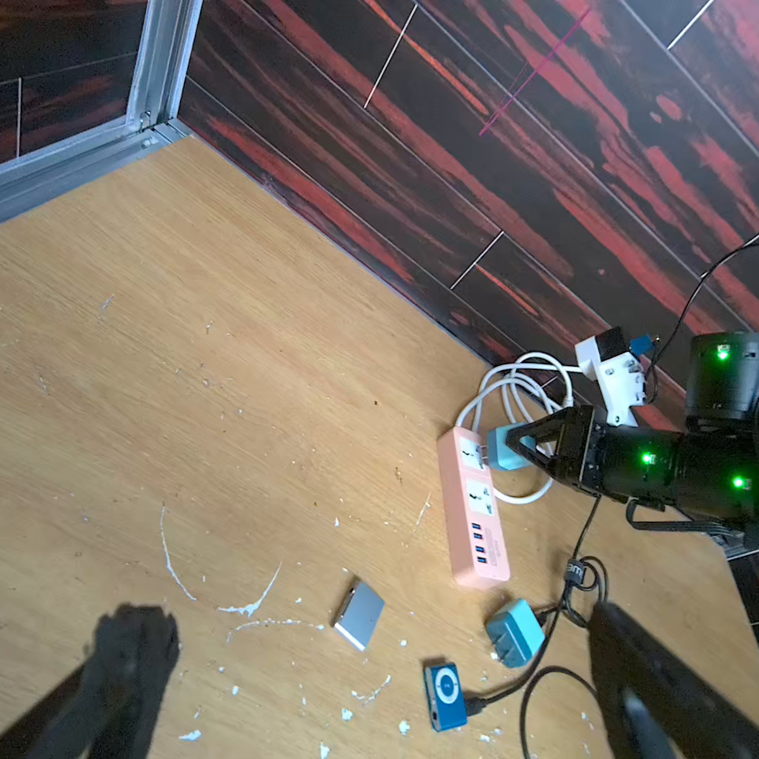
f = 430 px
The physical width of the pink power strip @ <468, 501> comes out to six centimetres.
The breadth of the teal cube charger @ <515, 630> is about five centimetres.
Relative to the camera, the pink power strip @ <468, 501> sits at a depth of forty-four centimetres.
